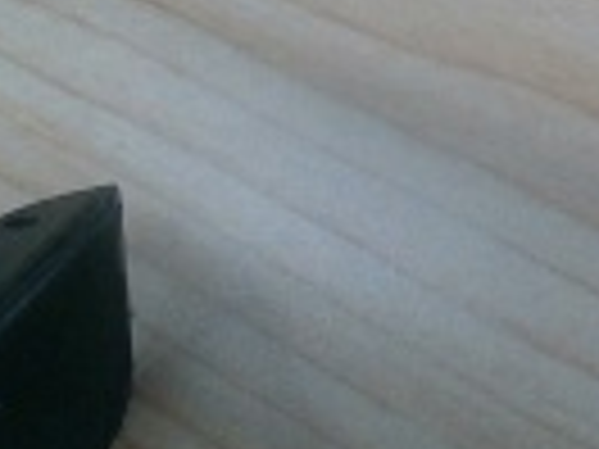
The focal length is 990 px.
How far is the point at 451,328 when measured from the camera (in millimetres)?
134

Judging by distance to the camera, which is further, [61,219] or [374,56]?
[374,56]

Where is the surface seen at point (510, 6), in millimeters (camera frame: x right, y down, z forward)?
(33, -34, 151)

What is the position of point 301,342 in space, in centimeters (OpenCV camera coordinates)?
(0.1, 1.6, 13.7)

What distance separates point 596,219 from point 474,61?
31mm

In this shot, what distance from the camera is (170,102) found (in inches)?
6.10

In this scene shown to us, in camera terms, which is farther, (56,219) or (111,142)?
(111,142)

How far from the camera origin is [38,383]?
8.3 centimetres

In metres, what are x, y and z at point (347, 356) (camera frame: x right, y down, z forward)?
(0.007, 0.018, 0.136)

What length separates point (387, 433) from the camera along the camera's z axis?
13.1 centimetres

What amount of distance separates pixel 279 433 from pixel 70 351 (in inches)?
1.97

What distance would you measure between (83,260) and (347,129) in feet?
0.211

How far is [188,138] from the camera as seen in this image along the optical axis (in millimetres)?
152

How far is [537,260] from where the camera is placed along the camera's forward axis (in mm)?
136

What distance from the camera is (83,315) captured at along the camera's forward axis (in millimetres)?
93

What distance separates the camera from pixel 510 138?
14.3cm

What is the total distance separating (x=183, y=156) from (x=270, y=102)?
15mm

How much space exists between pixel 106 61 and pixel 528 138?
6.8 centimetres

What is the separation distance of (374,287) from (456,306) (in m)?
0.012

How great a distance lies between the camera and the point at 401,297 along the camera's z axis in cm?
13.7
